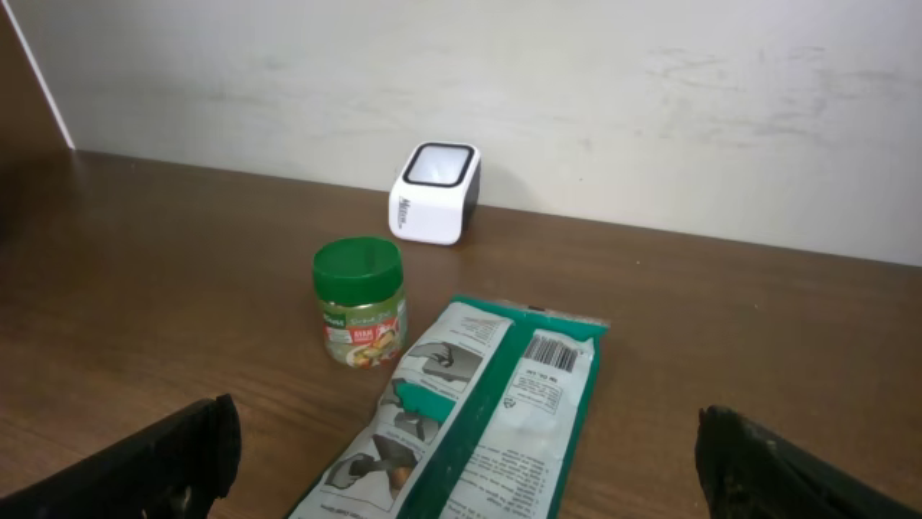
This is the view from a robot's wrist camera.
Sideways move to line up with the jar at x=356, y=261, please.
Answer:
Left: 74 mm
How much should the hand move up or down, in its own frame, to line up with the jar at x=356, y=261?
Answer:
Down: 72 mm
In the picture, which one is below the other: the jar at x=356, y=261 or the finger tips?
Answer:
The finger tips
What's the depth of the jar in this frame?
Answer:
340 mm
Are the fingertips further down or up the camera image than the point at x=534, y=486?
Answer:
Up
